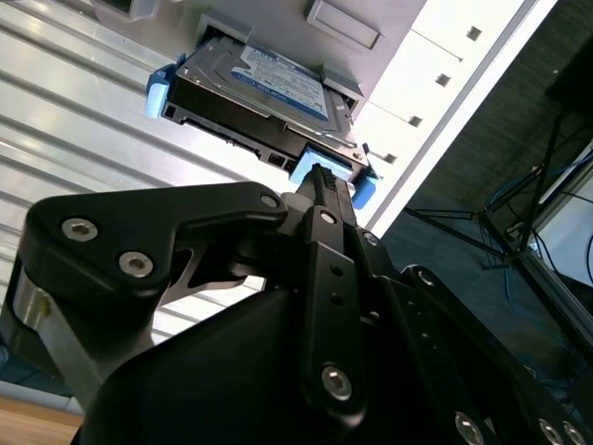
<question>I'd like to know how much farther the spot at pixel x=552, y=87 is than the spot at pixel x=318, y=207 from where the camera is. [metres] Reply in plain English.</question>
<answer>Measured from the camera, the spot at pixel x=552, y=87 sits behind the spot at pixel x=318, y=207 by 1.009 meters.</answer>
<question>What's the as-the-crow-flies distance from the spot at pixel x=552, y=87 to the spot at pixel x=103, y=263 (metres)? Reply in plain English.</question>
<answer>In the real scene, the spot at pixel x=552, y=87 and the spot at pixel x=103, y=263 are separated by 1.382 meters, point to point.</answer>
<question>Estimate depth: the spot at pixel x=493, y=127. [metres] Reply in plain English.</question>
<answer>As far as I can tell, the spot at pixel x=493, y=127 is 1.198 meters from the camera.</answer>
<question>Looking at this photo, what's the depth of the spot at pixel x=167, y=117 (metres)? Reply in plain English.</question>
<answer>From where the picture was taken, the spot at pixel x=167, y=117 is about 0.181 meters away.</answer>
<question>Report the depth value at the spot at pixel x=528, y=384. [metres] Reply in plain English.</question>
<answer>The image puts the spot at pixel x=528, y=384 at a depth of 0.092 meters.</answer>
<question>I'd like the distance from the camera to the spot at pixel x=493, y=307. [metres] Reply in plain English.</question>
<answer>In this image, the depth of the spot at pixel x=493, y=307 is roughly 1.600 meters.</answer>
